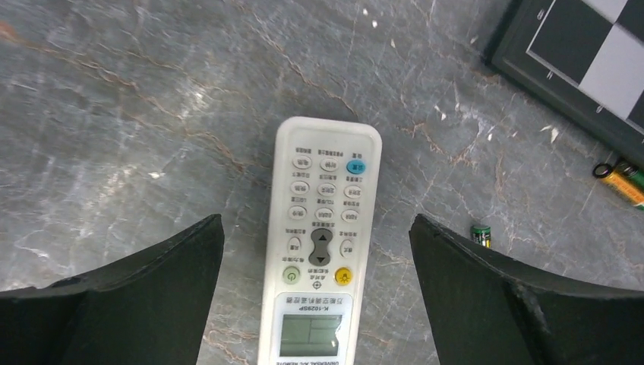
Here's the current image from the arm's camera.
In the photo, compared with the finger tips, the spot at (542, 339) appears lower.
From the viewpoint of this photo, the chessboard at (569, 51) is 16.3 cm away.
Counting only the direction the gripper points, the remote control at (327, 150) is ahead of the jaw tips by 2.4 cm.
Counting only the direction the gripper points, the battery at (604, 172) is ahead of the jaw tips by 4.5 cm.
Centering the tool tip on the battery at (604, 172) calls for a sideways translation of 17.0 cm right.
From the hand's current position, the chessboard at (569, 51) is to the right.
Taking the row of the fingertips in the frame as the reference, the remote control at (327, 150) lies above it.
